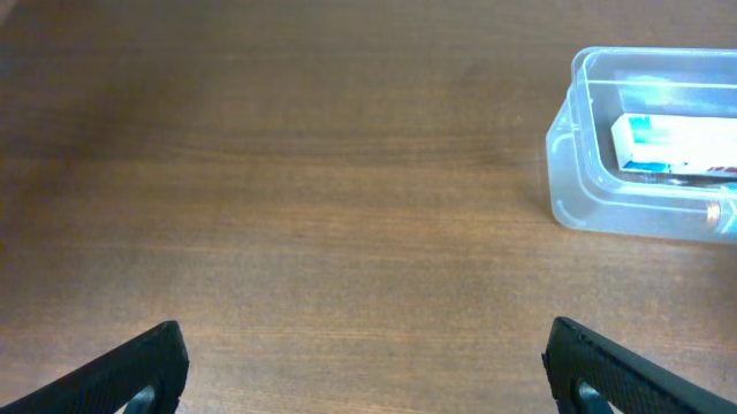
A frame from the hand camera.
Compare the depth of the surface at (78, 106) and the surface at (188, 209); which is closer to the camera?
The surface at (188, 209)

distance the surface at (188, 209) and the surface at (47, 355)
7 inches

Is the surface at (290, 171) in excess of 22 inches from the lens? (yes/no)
No

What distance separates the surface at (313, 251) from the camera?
14 inches

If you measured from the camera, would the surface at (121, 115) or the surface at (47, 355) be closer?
The surface at (47, 355)

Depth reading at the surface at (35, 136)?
17 inches

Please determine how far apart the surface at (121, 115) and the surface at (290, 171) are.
9 inches

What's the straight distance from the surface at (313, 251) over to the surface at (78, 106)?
14 inches

